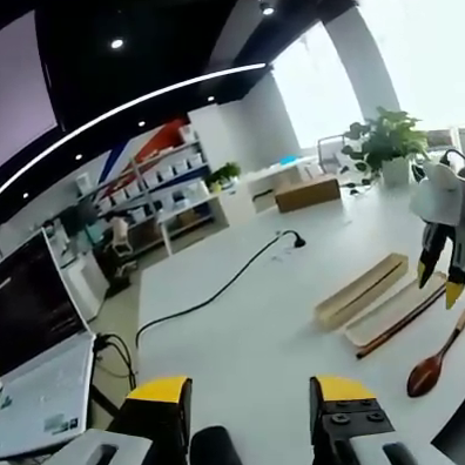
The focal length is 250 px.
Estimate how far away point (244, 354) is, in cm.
43.0
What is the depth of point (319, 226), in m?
0.85
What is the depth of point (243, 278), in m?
0.70
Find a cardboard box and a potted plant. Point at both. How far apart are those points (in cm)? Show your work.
Cardboard box: pixel (297, 196), depth ≈ 110.3 cm
Potted plant: pixel (389, 139), depth ≈ 89.5 cm
Offset in the image plane ≈ 47.2 cm
Depth offset = 110.3 − 89.5 = 20.8 cm
Straight-line distance = √(offset in the image plane² + depth offset²) = √(47.2² + 20.8²) = 51.6 cm
